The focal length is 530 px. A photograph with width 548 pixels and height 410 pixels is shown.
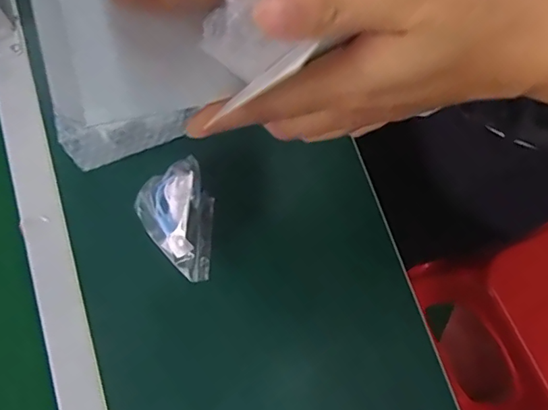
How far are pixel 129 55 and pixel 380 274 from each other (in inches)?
18.37

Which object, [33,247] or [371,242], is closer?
[33,247]

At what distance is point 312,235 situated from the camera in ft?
2.152

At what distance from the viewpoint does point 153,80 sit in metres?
0.251

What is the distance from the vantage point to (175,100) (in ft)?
0.820

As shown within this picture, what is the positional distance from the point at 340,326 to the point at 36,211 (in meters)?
0.355

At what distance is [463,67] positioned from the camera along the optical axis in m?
0.204

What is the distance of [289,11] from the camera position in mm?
188

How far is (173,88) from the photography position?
0.826ft

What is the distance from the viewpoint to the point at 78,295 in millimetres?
497

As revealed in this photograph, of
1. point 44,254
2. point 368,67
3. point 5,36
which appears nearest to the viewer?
point 368,67

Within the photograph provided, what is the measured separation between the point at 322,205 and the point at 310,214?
2.0cm

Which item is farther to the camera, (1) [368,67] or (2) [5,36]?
(2) [5,36]

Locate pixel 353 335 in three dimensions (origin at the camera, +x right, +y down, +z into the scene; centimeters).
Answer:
(9.3, 15.2, 62.0)

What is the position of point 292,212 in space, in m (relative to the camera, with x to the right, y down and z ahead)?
(0.023, 0.009, 0.655)

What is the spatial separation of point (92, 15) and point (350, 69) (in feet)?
0.427

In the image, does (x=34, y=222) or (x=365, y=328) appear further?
(x=365, y=328)

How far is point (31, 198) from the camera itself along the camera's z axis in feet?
1.708

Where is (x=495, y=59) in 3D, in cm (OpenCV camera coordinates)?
(8.4, -5.5, 20.1)

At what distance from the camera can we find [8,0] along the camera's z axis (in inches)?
22.77

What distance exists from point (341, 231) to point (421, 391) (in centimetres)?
20.3

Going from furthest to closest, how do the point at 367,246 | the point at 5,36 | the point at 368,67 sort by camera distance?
the point at 367,246 → the point at 5,36 → the point at 368,67
